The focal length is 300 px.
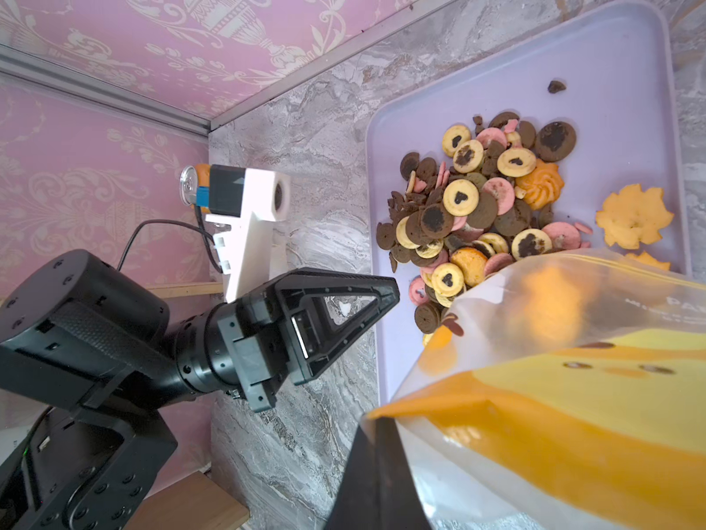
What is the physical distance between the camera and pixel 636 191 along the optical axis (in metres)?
0.201

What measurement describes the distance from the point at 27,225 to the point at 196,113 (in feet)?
1.101

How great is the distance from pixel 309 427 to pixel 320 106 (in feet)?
1.455

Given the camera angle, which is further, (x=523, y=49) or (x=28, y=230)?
(x=28, y=230)

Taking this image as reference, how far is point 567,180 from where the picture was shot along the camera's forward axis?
239 mm

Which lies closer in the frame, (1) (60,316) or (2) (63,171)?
(1) (60,316)

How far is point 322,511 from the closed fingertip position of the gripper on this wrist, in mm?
450

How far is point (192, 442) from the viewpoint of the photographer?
2.213ft

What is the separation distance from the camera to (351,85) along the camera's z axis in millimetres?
395

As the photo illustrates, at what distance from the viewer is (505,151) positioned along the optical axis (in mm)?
255

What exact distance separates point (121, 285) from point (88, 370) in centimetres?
4.7

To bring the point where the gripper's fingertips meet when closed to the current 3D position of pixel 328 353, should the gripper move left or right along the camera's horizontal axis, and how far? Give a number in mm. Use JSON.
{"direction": "left", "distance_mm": 23}

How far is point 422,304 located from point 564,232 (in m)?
0.143

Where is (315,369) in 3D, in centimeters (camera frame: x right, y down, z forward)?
(-2.4, 6.6, 20.6)

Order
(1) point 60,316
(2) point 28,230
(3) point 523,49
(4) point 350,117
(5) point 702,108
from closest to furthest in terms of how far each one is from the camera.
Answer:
1. (1) point 60,316
2. (5) point 702,108
3. (3) point 523,49
4. (4) point 350,117
5. (2) point 28,230

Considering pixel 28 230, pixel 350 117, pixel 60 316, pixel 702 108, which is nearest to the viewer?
pixel 60 316

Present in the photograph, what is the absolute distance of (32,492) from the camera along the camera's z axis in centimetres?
19.4

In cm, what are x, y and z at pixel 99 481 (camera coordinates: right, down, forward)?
(-15.1, 12.1, 19.2)

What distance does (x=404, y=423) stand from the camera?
0.304 feet

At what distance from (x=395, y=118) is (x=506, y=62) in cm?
12.3

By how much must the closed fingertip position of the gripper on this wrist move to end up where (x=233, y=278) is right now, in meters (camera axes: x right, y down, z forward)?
(-0.085, -0.041, 0.107)

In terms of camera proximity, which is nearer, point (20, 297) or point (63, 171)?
point (20, 297)

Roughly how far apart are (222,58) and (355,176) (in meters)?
0.292

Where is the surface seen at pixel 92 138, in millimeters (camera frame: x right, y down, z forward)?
(-460, -210, 555)

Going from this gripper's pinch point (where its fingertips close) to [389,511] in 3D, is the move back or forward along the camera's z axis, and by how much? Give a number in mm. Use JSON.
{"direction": "back", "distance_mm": 34}

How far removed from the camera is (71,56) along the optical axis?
479 millimetres

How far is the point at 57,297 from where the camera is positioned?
0.542 ft
